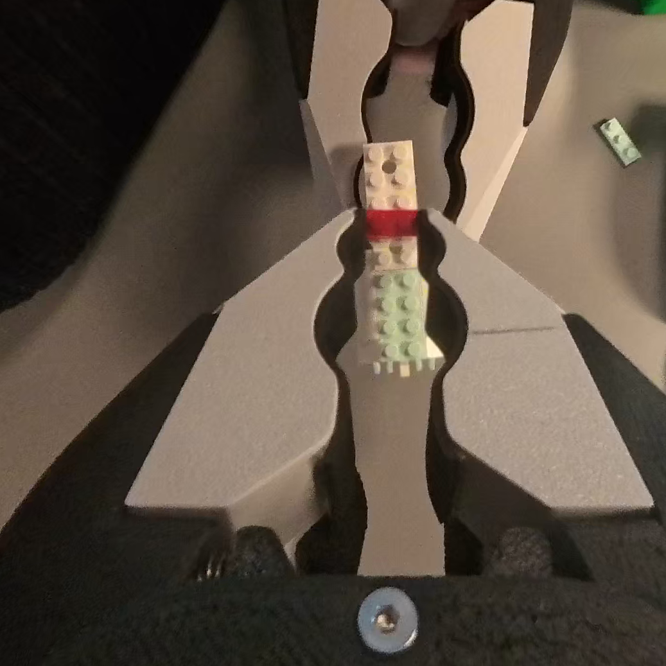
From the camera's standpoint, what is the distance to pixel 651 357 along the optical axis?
9.28 inches

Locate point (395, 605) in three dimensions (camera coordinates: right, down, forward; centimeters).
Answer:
(0.7, 2.7, 5.6)

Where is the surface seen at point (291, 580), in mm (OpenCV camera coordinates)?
(-3, 25, 58)

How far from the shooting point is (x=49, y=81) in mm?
198

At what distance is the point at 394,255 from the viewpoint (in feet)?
0.58

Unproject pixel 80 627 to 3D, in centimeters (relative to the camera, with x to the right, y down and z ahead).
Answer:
(-2.5, 2.9, 6.2)

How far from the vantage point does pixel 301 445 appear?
7.6 cm

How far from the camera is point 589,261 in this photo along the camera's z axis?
0.24 m

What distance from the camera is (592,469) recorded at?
6.8 centimetres

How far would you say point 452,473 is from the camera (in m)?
0.07

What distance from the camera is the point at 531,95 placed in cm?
16.0

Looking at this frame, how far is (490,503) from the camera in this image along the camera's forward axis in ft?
0.23
